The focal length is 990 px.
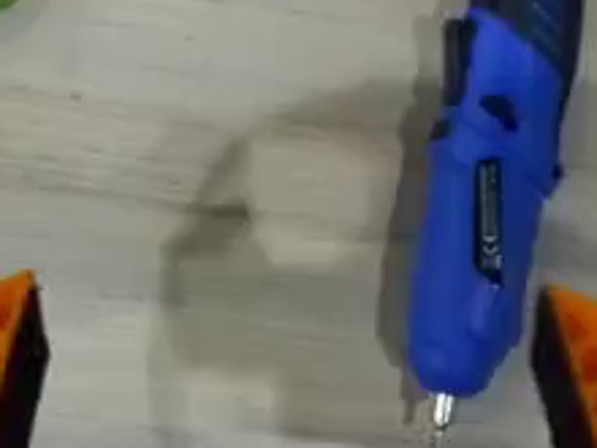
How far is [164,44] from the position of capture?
1.381ft

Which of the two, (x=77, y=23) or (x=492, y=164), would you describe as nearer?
(x=492, y=164)

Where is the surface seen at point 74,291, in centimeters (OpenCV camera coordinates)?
(-9.7, 2.9, 42.6)

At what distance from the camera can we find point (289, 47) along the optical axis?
42.2 cm

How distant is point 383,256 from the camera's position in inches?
16.87

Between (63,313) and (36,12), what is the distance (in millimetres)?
128

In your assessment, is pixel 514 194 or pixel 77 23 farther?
pixel 77 23

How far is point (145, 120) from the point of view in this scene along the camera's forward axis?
422mm

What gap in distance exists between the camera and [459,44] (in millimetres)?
398

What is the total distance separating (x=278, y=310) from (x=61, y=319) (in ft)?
0.309

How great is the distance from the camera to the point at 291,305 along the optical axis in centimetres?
42.9

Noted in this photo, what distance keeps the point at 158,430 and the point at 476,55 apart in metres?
0.207

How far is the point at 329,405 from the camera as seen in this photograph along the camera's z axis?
43.2 centimetres

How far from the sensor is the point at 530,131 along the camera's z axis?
388mm

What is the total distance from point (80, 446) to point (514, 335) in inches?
7.57

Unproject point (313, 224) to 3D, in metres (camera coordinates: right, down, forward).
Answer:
(0.006, 0.000, 0.427)

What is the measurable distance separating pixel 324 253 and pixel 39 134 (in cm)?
13.2

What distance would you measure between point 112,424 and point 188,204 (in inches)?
4.02

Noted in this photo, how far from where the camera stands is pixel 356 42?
1.388 feet

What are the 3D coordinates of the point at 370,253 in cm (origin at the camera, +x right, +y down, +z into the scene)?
(3.1, 1.3, 42.8)
